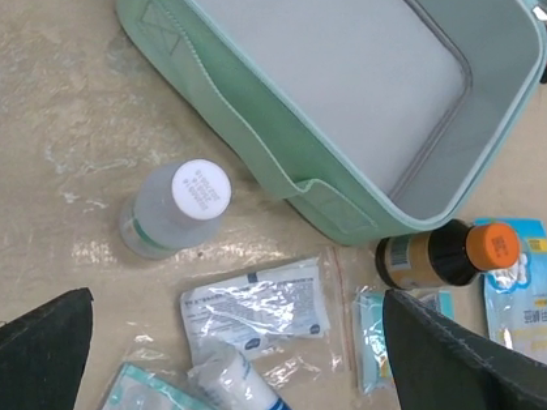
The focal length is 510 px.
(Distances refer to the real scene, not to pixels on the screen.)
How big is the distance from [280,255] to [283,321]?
4.6cm

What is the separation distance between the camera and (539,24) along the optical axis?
0.390 meters

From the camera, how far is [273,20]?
37.8 centimetres

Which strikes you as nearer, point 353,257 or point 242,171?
point 242,171

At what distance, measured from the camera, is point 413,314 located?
0.120 metres

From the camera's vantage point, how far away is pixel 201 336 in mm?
308

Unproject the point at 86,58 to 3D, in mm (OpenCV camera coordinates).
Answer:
(-119, -93, 321)

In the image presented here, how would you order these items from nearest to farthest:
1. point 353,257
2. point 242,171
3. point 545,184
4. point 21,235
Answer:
point 21,235, point 242,171, point 353,257, point 545,184

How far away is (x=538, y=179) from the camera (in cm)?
47.9

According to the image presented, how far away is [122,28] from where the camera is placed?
335 mm

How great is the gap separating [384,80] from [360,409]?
0.826 ft

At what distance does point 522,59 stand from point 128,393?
37.0 centimetres

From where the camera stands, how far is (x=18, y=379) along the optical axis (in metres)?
0.099

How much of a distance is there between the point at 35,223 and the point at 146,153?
0.080 metres

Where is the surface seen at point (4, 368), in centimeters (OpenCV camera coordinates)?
(-5.1, 3.1, 9.3)

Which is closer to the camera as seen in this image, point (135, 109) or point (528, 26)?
point (135, 109)

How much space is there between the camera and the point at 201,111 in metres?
0.315

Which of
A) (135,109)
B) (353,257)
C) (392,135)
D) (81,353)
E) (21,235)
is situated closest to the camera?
(81,353)

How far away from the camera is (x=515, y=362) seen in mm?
91

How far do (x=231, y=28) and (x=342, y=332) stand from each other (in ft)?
0.749

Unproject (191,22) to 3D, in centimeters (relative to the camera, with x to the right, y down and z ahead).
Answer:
(-4.5, -9.8, 27.5)

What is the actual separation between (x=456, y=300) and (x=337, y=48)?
0.726 ft

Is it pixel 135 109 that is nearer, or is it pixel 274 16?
pixel 135 109
